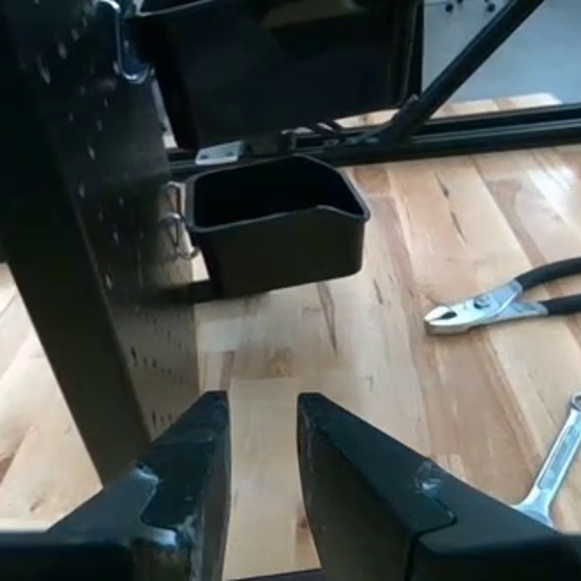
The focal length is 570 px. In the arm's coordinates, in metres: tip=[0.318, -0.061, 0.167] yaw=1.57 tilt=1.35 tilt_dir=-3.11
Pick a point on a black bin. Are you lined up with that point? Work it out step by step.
Black bin: at (278, 219)
Spot straight below the gripper: below the picture
Error right in the picture: about 0.016 m
Error up in the picture: about 0.227 m
Picture right, in the arm's axes = (cos(yaw), sin(yaw)) = (cos(1.57), sin(1.57)) = (0.001, 1.000)
Picture up, in the arm's axes = (-sin(yaw), cos(yaw)) = (-1.000, 0.001)
Move = error right * picture right + error up * picture up = 0.016 * (0.001, 1.000) + 0.227 * (-1.000, 0.001) = (-0.227, 0.016) m
Target = tip + move = (0.318, -0.061) + (-0.227, 0.016) = (0.091, -0.045) m
Distance to move = sqrt((-0.227)^2 + 0.016^2) = 0.228 m
Lined up (within 0.02 m)? 0.228 >= 0.02, so no
